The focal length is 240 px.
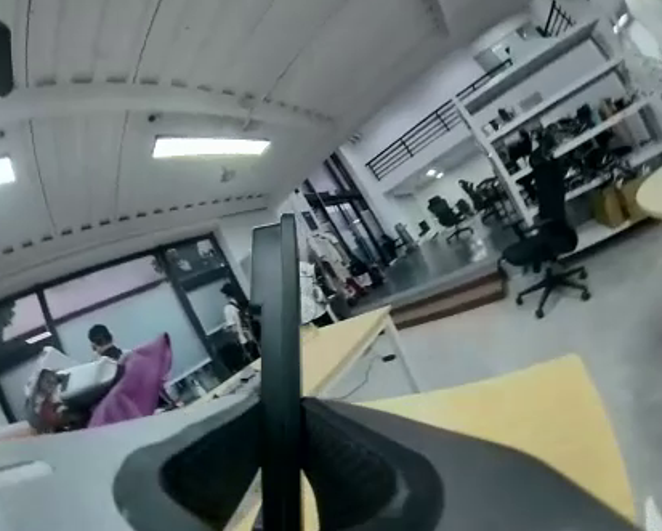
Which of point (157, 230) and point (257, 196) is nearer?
point (157, 230)

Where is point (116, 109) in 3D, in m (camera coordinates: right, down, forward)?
(-1.110, -0.889, 0.871)

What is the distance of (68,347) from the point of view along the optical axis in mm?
1339

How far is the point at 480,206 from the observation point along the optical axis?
14.023ft

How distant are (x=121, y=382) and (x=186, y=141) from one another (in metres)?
1.659

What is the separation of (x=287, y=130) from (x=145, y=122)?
4.598 feet

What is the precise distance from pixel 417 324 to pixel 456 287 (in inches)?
20.48

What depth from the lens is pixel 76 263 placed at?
1.525 m

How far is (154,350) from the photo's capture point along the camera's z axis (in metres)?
0.147

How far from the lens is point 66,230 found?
1.371 metres

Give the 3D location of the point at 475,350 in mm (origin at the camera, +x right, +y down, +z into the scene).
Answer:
(1008, 561, 1551)

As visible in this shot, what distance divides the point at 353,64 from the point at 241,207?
215.9 cm

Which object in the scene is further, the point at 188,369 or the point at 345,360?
the point at 188,369

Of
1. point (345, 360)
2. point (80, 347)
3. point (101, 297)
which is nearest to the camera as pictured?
point (345, 360)

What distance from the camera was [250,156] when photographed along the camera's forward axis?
2338mm

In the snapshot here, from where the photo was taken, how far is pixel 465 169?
19.338 ft

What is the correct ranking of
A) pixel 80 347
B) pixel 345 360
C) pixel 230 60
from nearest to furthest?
pixel 345 360 < pixel 230 60 < pixel 80 347

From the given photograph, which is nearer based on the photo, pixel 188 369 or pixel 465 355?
pixel 465 355

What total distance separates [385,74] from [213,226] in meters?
2.595

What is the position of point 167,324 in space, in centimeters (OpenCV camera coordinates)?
(-172.2, 63.2, 214.9)

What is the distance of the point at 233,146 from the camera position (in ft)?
5.356

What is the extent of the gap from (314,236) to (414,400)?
344.2 centimetres

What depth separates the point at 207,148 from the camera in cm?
146.9
